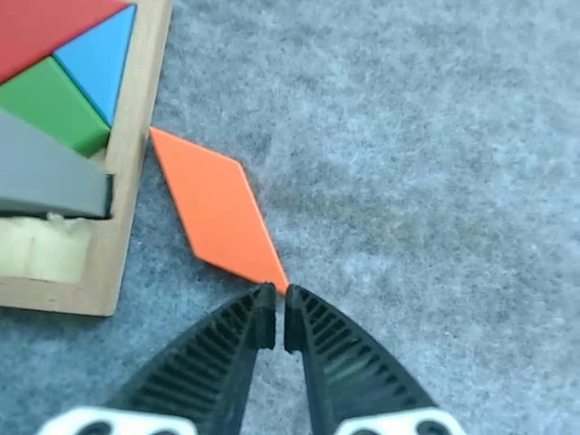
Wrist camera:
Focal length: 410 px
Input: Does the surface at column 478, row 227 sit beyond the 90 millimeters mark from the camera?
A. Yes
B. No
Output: A
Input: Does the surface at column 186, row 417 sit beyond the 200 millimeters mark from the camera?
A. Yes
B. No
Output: B
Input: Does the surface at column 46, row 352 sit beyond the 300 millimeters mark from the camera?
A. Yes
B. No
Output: B
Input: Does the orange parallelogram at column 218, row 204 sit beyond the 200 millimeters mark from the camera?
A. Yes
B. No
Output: B
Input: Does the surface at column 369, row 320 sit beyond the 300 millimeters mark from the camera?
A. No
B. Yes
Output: A
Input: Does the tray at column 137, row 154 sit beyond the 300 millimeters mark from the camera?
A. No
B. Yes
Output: A
